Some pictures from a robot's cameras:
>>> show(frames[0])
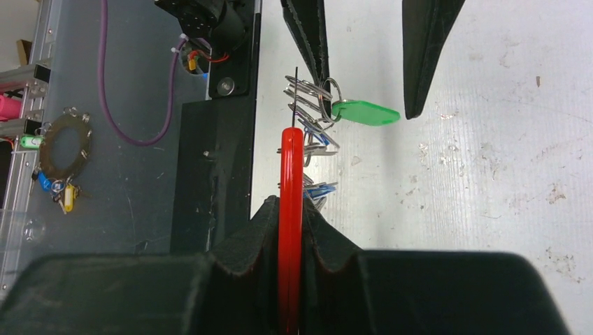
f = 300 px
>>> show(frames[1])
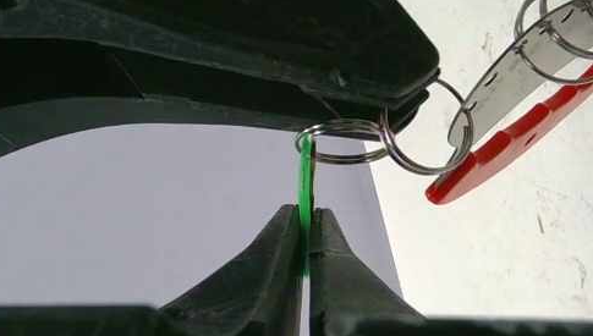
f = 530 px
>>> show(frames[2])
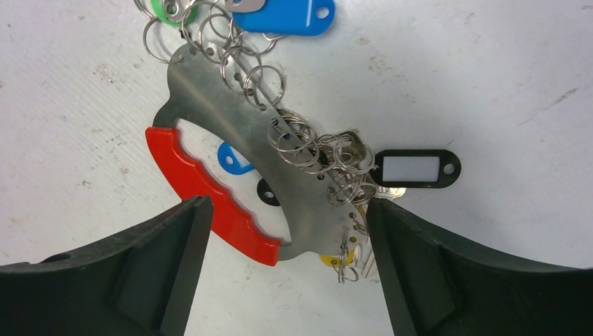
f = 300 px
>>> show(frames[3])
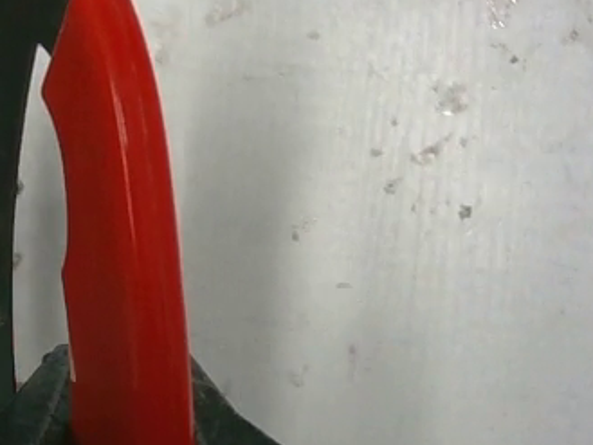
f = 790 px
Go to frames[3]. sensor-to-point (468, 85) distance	25 cm.
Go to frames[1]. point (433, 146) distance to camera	48 cm.
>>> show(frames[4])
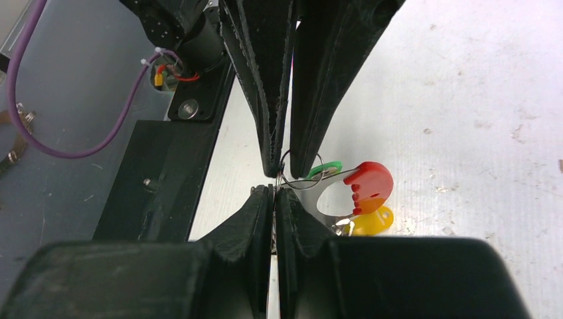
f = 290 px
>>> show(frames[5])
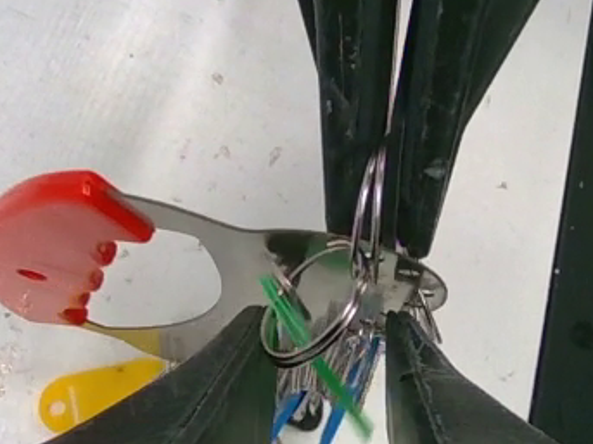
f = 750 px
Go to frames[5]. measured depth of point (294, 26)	38 cm.
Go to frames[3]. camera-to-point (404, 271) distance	25 cm.
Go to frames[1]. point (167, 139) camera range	69 cm.
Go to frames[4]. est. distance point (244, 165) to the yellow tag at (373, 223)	16 cm.
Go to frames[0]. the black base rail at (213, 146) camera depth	46 cm.
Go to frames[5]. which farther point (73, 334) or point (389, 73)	Point (73, 334).
